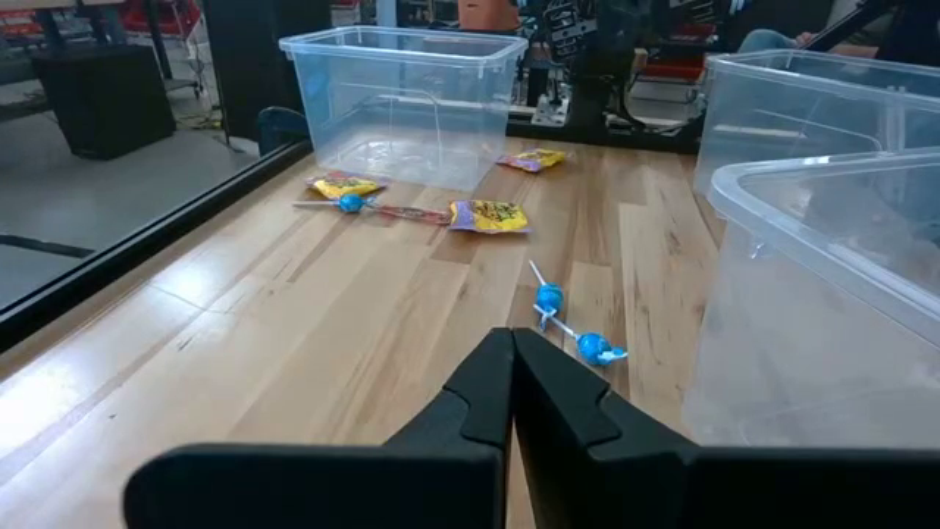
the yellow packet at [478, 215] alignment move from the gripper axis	1 centimeter to the left and 6 centimeters down
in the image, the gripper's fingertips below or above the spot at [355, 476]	above
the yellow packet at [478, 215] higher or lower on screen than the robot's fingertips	higher
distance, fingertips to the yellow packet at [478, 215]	38 centimeters
